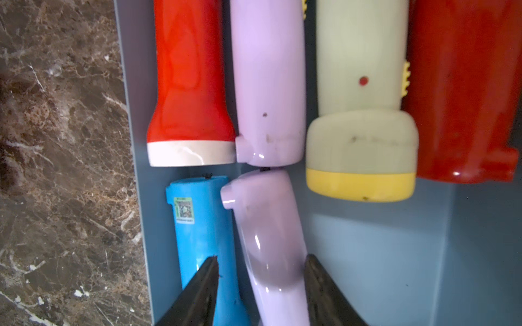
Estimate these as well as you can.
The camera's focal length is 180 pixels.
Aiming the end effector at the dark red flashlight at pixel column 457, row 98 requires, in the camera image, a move up.
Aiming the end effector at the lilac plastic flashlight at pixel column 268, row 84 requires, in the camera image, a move up.
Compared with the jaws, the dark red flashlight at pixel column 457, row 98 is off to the right.
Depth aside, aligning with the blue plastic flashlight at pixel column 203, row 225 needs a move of 3.4 cm to the left and 0.8 cm up.
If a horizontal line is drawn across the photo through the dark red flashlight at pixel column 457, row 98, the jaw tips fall below it.
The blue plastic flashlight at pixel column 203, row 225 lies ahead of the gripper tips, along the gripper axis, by 1.8 cm.
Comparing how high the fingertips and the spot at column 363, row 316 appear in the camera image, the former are higher.
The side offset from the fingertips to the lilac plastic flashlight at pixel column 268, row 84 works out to 0.3 cm to the right.
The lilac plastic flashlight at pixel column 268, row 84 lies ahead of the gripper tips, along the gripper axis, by 2.5 cm.
